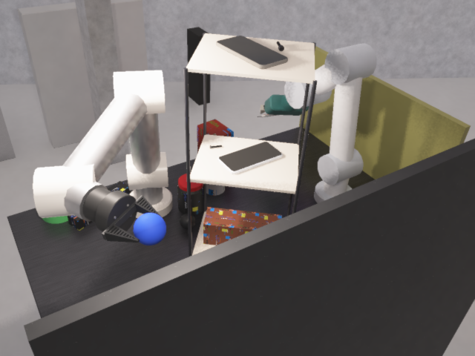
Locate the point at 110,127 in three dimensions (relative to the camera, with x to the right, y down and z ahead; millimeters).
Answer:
(-257, -103, 907)

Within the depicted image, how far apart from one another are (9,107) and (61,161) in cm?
87.9

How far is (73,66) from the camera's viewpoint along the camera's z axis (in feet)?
8.930

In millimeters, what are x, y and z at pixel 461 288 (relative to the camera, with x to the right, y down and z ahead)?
(568, 282, 1142)

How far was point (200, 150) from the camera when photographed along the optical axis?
3.501 ft

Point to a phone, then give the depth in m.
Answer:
[251,52], 0.877 m

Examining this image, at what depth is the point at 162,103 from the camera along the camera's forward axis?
0.977 metres

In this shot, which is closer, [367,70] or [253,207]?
[367,70]

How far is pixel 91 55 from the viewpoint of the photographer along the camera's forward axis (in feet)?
7.900

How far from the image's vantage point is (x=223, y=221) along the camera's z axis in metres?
1.145

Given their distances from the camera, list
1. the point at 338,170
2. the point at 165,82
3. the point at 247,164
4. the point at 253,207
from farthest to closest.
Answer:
the point at 165,82 > the point at 253,207 > the point at 338,170 > the point at 247,164

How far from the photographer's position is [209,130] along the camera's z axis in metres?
1.357

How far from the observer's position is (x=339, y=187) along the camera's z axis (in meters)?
1.290

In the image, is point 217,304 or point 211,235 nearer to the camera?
point 217,304

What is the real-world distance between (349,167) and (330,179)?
61mm

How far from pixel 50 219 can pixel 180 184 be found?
364mm

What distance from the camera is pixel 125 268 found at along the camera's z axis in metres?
1.108

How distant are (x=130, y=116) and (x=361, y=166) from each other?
0.672 metres
